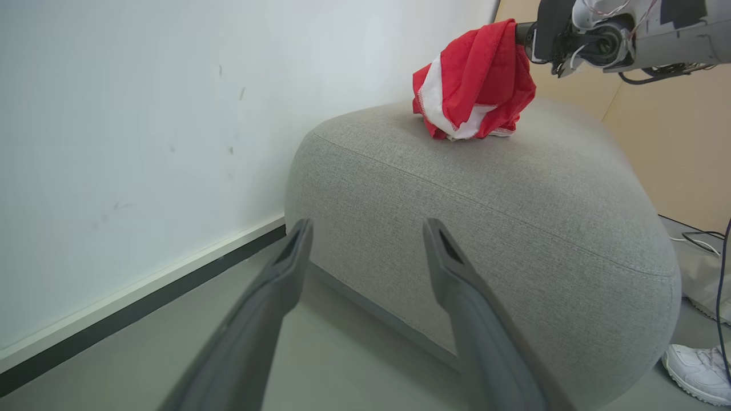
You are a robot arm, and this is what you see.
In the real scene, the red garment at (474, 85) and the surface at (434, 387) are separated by 455 mm, point to point.
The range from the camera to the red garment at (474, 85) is 324 mm.
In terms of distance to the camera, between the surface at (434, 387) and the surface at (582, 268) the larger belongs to the surface at (434, 387).
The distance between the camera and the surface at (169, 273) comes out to 451 mm.
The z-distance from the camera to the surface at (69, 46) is 264 mm.
